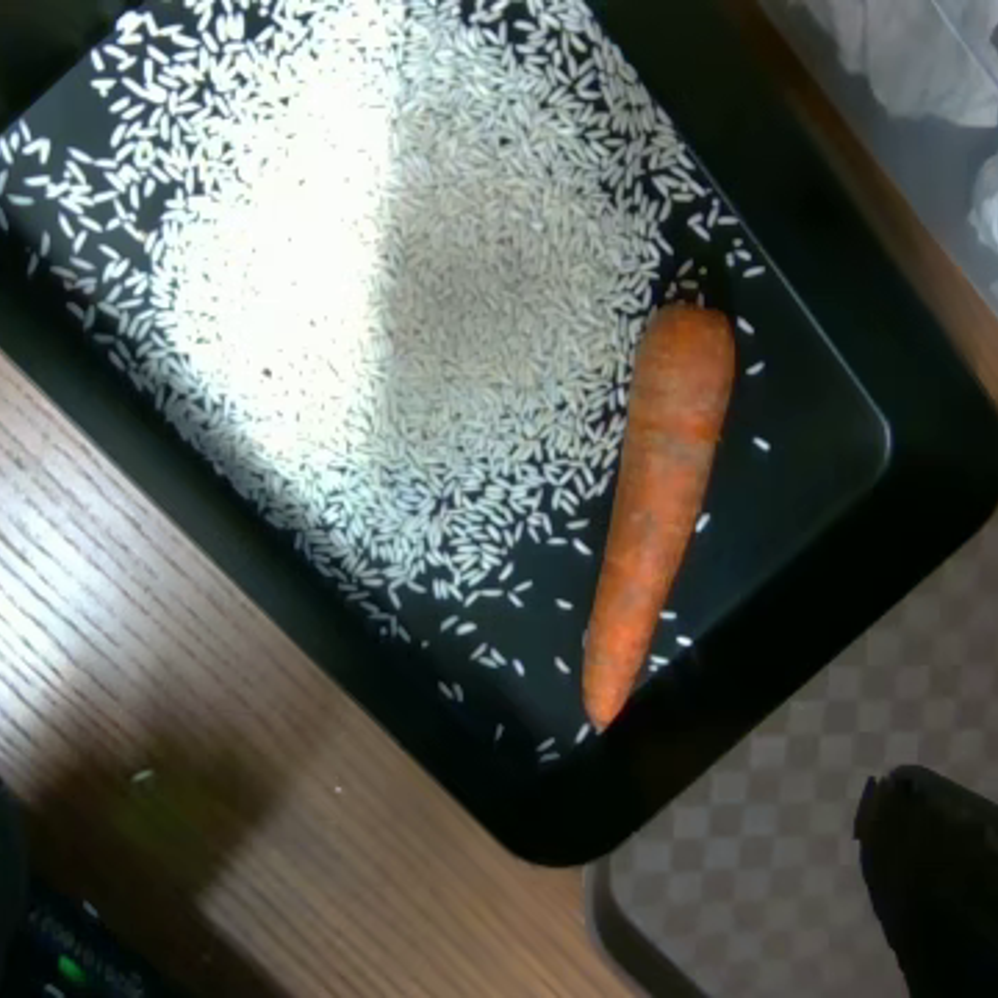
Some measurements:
**Question:** Does the direction the gripper faces take it within 3.1 cm of the carrot at pixel 686,370?
A. Yes
B. No
**Answer:** B

**Question:** Please estimate how far the black tray at pixel 846,511 lies ahead of the gripper tips along its pointing axis.
A. 19.0 cm
B. 28.6 cm
**Answer:** A

**Question:** Is the gripper going to be short of the carrot at pixel 686,370 even after moving 26 cm in the direction it points?
A. No
B. Yes
**Answer:** A

**Question:** How far do I shift left or right to line up with the black tray at pixel 846,511?
A. left: 13.4 cm
B. right: 13.4 cm
**Answer:** B

